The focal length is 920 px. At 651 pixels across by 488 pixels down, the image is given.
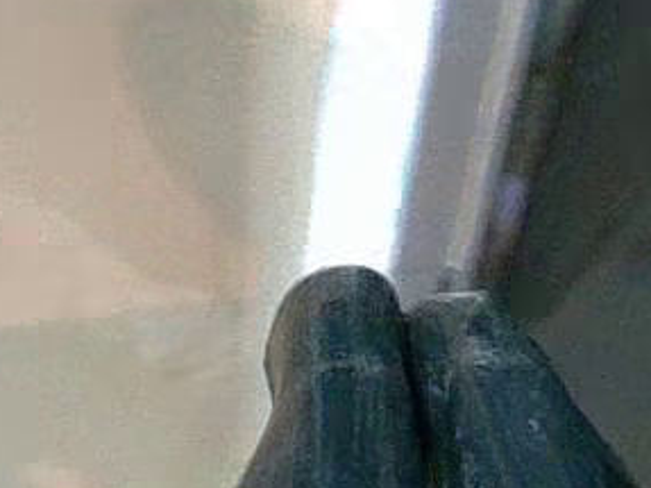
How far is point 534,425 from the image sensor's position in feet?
0.226

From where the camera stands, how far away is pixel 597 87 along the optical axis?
88.2 cm

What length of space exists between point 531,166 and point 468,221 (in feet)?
0.299

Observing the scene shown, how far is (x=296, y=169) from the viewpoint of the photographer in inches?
30.91

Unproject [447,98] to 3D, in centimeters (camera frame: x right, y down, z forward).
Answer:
(10.3, -12.2, 78.0)

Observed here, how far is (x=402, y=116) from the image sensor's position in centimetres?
76.7

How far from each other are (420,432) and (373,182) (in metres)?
0.741

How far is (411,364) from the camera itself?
0.081 meters

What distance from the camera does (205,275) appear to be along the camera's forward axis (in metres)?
0.743

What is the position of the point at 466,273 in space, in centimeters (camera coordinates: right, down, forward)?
(14.7, 3.2, 96.3)

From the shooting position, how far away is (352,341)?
7.8cm

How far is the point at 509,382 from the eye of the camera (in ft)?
0.240

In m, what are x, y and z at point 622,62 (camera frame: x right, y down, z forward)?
(0.278, -0.169, 0.865)

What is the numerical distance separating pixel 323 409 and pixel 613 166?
886 mm

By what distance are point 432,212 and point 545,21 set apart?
20.6 centimetres

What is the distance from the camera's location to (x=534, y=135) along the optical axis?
0.922 m
